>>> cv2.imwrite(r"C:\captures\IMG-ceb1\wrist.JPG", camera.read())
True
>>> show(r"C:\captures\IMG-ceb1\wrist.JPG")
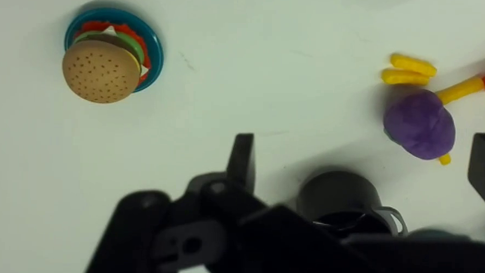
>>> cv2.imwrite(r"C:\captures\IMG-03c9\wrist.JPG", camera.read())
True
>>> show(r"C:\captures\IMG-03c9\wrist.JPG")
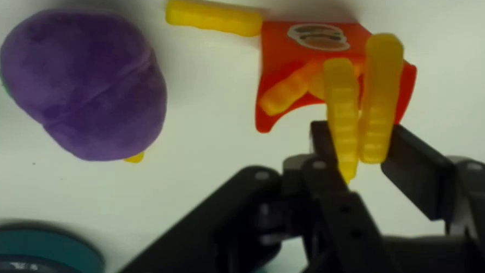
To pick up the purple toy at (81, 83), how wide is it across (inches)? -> 3.2 in
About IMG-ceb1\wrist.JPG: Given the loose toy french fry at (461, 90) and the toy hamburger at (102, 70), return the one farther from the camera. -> the loose toy french fry
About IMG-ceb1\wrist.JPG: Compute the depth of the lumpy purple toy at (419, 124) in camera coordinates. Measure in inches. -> 16.9 in
